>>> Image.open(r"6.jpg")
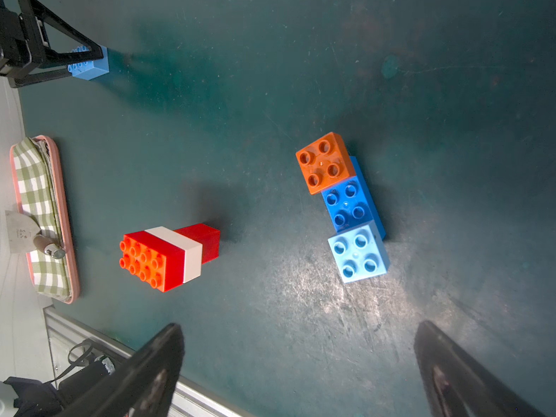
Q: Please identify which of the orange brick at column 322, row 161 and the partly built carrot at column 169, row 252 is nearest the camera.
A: the orange brick
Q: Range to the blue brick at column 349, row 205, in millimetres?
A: 180 mm
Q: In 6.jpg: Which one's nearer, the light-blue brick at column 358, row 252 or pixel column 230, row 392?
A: the light-blue brick at column 358, row 252
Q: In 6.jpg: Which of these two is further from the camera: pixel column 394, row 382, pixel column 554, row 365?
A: pixel column 394, row 382
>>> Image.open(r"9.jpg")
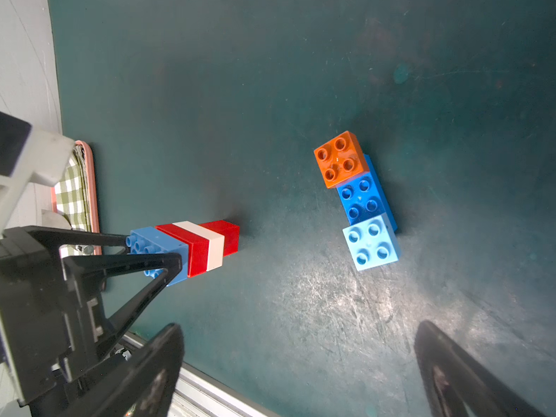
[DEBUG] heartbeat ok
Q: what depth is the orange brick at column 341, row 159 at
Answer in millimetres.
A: 181 mm
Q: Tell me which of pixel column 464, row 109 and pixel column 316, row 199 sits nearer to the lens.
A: pixel column 464, row 109
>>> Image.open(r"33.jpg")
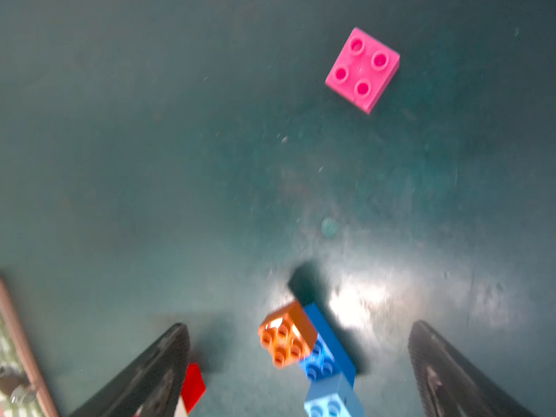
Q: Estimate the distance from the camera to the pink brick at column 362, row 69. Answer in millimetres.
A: 142 mm
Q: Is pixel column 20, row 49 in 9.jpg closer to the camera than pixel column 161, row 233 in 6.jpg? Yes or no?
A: no
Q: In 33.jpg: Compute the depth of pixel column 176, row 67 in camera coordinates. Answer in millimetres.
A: 218 mm
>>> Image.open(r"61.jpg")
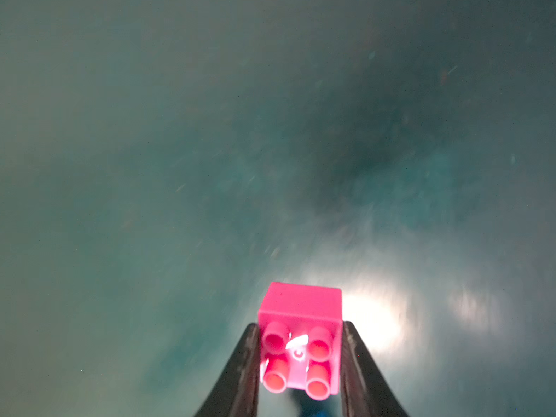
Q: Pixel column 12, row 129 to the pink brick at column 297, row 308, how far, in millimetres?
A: 308 mm
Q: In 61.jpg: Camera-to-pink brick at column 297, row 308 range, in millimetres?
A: 88 mm
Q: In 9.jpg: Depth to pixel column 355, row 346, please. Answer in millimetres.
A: 227 mm
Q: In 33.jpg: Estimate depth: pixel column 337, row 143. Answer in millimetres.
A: 174 mm
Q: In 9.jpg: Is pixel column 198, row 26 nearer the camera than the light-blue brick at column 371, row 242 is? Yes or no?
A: no
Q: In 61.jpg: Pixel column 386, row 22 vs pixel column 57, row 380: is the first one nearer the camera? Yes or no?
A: yes
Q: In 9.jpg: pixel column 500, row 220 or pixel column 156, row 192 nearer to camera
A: pixel column 500, row 220
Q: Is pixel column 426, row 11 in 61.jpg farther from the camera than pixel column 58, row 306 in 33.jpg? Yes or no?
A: no
